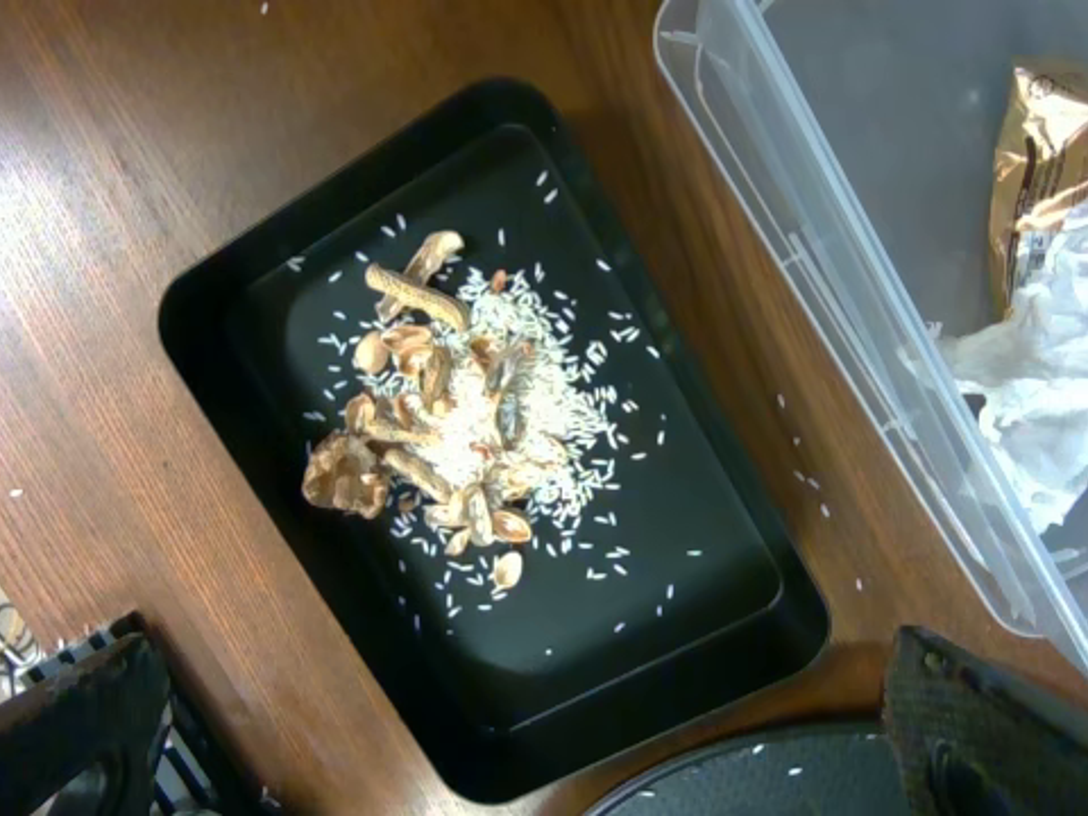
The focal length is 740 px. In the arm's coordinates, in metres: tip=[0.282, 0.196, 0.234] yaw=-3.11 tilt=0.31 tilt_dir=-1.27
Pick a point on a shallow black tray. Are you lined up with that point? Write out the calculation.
Shallow black tray: pixel (533, 687)
Where the gripper would land: (575, 400)
Gap right in the image ≈ -0.019 m
Gap up in the image ≈ -0.145 m
Image right, in the arm's axes = (cos(yaw), sin(yaw)) = (cos(-3.11), sin(-3.11)) = (-1.000, -0.032)
Image up, in the arm's axes = (-sin(yaw), cos(yaw)) = (0.032, -1.000)
Move = gap right * image right + gap up * image up = -0.019 * (-1.000, -0.032) + (-0.145) * (0.032, -1.000) = (0.014, 0.146) m
Goal = tip + move = (0.282, 0.196) + (0.014, 0.146) = (0.296, 0.342) m
Length of the move = sqrt(0.014^2 + 0.146^2) = 0.147 m
Lined up (within 0.02 m)? 0.147 >= 0.02, so no
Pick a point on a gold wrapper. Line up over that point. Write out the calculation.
Gold wrapper: pixel (1057, 150)
Where the gripper would land: (575, 400)
Gap right in the image ≈ 0.176 m
Gap up in the image ≈ 0.101 m
Image right, in the arm's axes = (cos(yaw), sin(yaw)) = (cos(-3.11), sin(-3.11)) = (-1.000, -0.032)
Image up, in the arm's axes = (-sin(yaw), cos(yaw)) = (0.032, -1.000)
Move = gap right * image right + gap up * image up = 0.176 * (-1.000, -0.032) + 0.101 * (0.032, -1.000) = (-0.173, -0.107) m
Goal = tip + move = (0.282, 0.196) + (-0.173, -0.107) = (0.109, 0.089) m
Length of the move = sqrt((-0.173)^2 + (-0.107)^2) = 0.203 m
Already lined up (within 0.02 m)? 0.203 >= 0.02, so no
